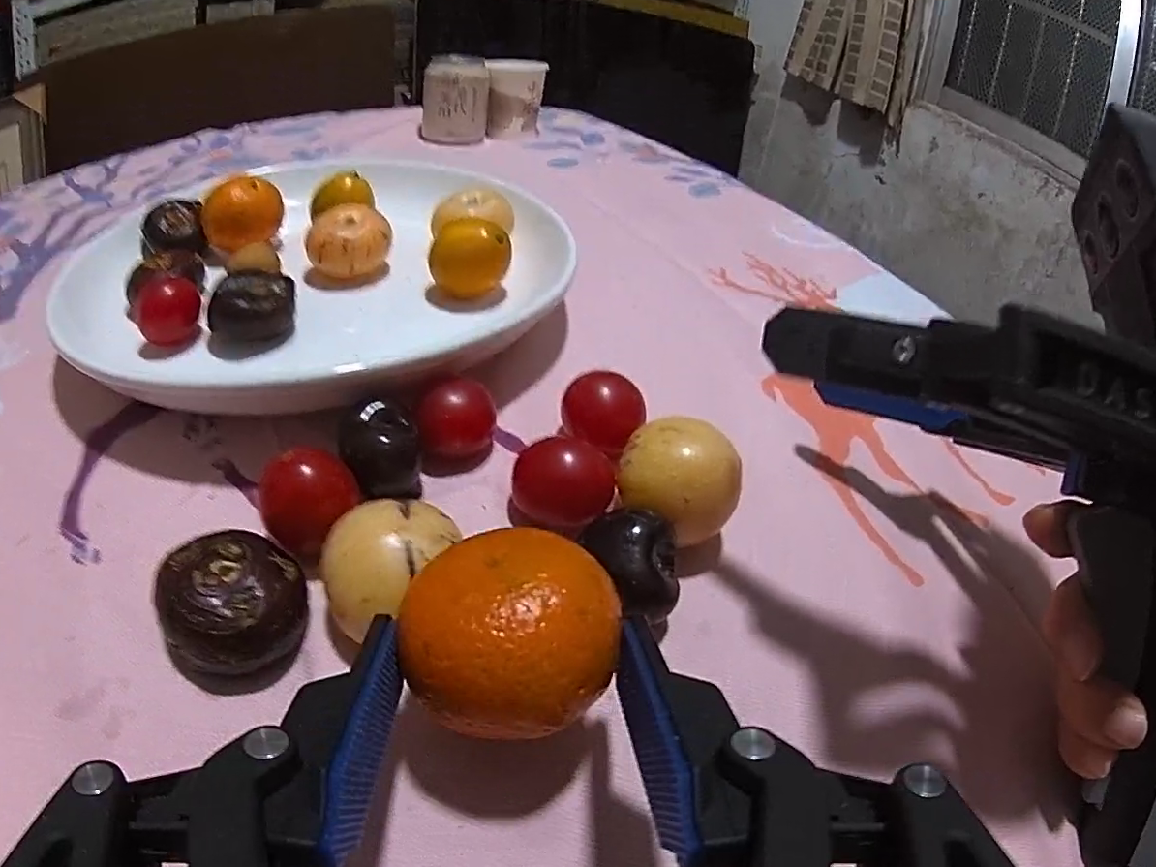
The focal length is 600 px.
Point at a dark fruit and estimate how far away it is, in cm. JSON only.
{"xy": [228, 591], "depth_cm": 13.4}
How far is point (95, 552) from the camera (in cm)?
15.8
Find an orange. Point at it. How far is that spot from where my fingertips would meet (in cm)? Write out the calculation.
Where the fingertips would meet: pixel (506, 639), depth ≈ 13.1 cm
Orange: pixel (507, 622), depth ≈ 10.4 cm
Ahead = object depth - fingertip depth = 10.4 - 13.1 = -2.7 cm
Right of the fingertips ≈ 0.0 cm
Down from the fingertips ≈ -1.0 cm
Straight-line distance = √(ahead² + right² + down²) = √((-2.7)² + 0.0² + (-1.0)²) = 2.9 cm
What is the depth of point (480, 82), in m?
0.48
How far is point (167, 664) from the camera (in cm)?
13.8
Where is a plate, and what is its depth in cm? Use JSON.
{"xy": [383, 333], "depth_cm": 24.5}
